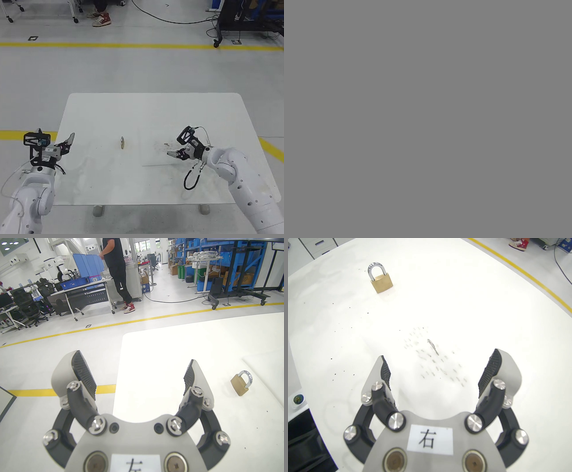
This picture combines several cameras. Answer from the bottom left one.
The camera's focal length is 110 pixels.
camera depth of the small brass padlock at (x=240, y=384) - 24 cm.
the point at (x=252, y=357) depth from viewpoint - 31 cm.
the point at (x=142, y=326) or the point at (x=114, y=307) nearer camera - The point at (x=142, y=326).
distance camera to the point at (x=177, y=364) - 35 cm.
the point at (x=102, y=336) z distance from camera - 197 cm.
